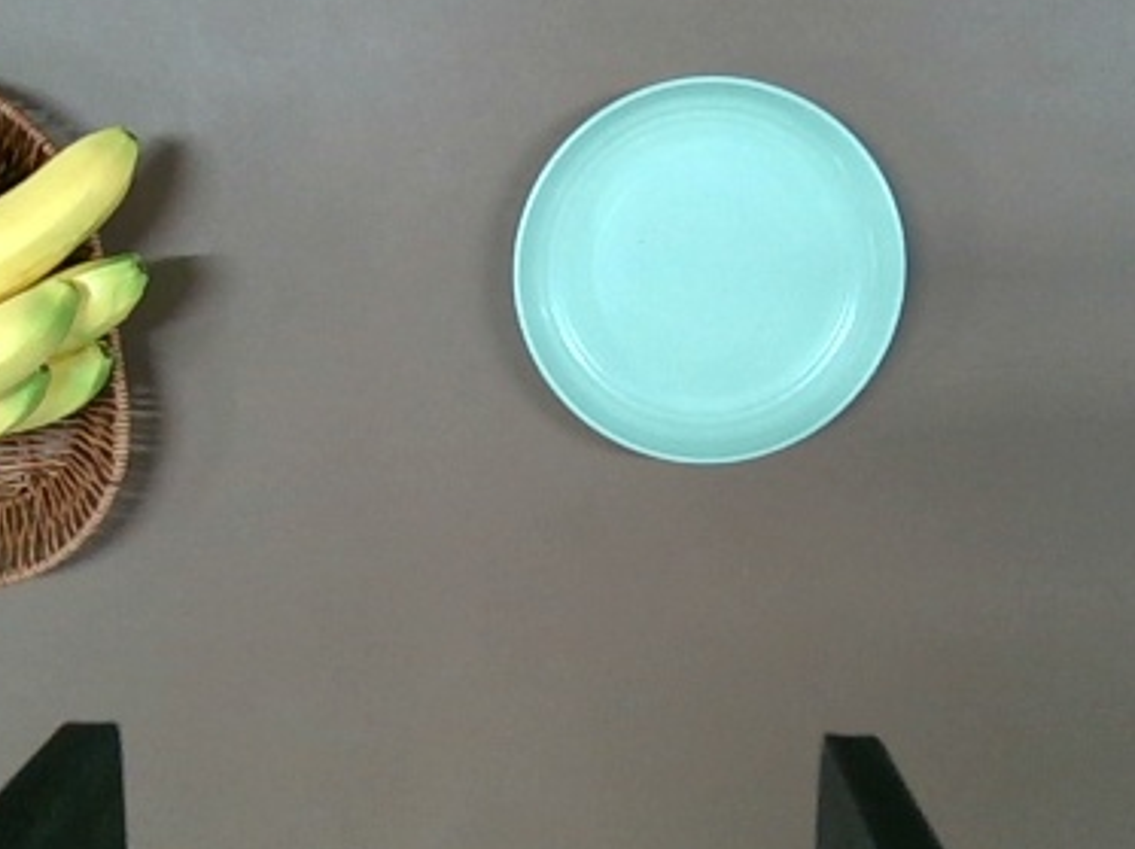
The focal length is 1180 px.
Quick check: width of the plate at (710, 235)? 0.200 metres
